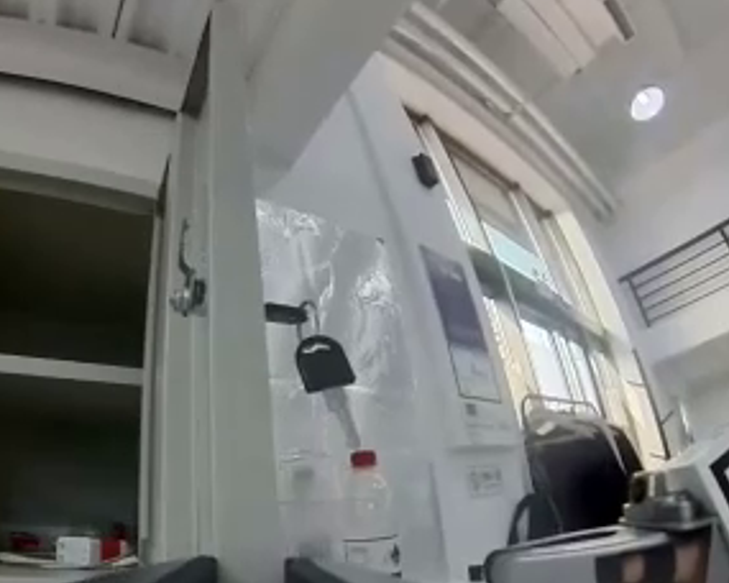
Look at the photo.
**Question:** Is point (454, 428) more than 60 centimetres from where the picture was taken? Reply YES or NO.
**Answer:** YES

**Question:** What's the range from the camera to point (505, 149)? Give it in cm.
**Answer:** about 464.6 centimetres

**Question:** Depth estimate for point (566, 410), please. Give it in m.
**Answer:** about 1.759 metres

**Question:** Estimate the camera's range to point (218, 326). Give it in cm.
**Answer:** about 11.3 centimetres

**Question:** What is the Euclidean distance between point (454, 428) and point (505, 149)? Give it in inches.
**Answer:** about 163.5 inches

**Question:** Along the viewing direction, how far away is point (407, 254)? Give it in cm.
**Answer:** about 168.2 centimetres

